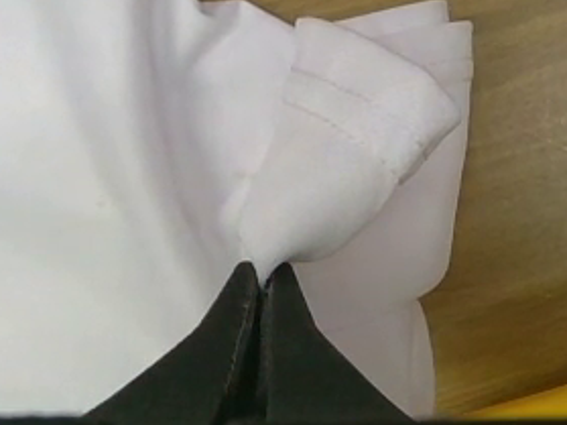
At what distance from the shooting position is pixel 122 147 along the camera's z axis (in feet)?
0.87

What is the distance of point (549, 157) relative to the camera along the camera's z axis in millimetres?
250

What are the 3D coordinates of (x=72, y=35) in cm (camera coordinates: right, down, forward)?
(-7.2, -6.0, 27.0)

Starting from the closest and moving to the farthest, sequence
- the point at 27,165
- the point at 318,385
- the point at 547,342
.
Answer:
the point at 318,385, the point at 547,342, the point at 27,165

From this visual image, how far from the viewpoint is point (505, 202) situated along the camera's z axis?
0.26 m

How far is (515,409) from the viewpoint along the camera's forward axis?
0.20 m

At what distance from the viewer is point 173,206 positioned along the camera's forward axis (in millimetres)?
266

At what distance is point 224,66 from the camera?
0.27 metres

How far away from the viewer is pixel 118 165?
0.27 m

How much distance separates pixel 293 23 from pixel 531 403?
5.81 inches

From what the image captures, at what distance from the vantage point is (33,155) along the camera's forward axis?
288 millimetres

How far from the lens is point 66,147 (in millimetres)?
279

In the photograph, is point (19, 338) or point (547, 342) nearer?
point (547, 342)

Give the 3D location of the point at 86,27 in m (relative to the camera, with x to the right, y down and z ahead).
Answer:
(-0.066, -0.062, 0.265)

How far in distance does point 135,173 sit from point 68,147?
0.03m

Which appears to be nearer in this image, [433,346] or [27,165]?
[433,346]

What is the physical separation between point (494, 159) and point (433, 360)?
0.07 meters

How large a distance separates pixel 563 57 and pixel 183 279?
142mm

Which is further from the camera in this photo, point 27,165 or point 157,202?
point 27,165

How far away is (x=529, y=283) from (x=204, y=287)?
4.11 inches

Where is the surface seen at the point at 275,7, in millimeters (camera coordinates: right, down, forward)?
(-3, -72, 277)

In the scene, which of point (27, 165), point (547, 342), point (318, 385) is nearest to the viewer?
point (318, 385)

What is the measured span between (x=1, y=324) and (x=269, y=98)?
13.6cm
